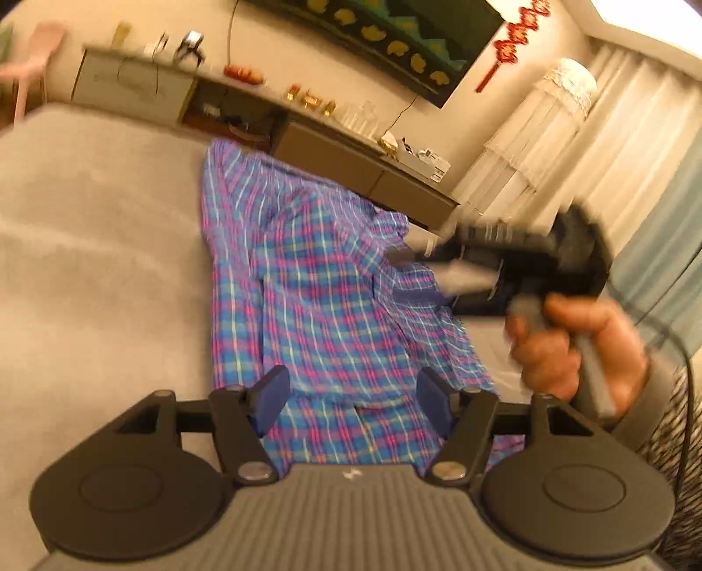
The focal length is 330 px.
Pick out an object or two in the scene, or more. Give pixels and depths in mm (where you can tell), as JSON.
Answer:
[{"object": "grey bed", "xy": [96, 245], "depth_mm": 218}, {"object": "pink chair", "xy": [31, 57]}, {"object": "long low cabinet", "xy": [333, 149], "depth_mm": 1469}, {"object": "striped sleeve", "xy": [676, 421]}]

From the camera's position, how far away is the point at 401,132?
1831 millimetres

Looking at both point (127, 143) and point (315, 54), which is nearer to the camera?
point (127, 143)

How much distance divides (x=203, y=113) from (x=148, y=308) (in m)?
1.475

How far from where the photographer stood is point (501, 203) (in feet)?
6.176

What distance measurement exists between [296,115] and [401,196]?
733mm

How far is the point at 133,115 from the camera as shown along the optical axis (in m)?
1.039

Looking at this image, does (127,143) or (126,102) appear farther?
(126,102)

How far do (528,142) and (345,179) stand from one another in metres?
1.172

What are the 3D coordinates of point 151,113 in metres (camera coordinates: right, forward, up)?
(-0.888, 1.069, 0.823)

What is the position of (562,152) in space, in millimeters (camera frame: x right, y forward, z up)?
(1379, 1680, 971)

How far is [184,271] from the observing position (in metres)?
0.260

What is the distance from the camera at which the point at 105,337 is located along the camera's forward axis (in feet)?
0.573

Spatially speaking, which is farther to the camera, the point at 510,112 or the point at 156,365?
the point at 510,112

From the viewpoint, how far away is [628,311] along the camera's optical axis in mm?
1408

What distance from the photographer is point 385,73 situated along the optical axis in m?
1.524

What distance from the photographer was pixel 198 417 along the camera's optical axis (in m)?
0.085

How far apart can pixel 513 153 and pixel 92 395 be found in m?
2.166
